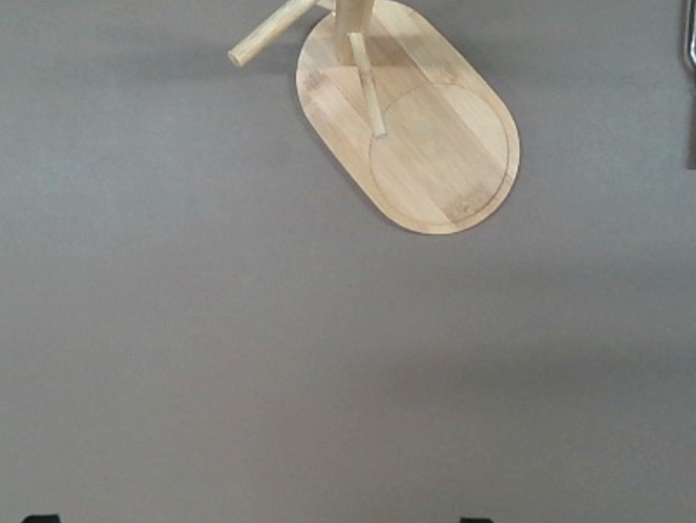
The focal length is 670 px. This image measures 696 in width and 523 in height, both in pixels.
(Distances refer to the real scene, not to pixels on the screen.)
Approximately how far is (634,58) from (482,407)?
0.331 m

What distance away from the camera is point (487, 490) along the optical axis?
0.624 meters

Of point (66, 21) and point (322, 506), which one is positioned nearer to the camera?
point (66, 21)

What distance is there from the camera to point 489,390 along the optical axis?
61.7 cm

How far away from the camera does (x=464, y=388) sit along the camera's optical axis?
61.5 cm

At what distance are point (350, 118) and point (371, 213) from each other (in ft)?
0.275

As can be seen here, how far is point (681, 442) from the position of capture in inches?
24.71

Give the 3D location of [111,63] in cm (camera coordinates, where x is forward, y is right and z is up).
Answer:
(58.1, -20.6, 17.2)

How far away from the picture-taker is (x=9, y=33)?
0.575 m

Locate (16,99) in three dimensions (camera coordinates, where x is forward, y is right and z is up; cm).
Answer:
(57.9, -29.2, 14.3)

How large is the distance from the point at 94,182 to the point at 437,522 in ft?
1.456

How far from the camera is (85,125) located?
584 mm

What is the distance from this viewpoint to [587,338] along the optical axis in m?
0.617

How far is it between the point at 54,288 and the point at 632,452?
552 millimetres

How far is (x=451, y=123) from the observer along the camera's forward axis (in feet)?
1.925

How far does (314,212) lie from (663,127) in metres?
0.311

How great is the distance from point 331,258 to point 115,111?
0.754ft

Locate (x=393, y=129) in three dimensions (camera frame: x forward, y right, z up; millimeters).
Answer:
(585, 38, 112)

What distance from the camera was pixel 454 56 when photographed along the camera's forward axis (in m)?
0.582
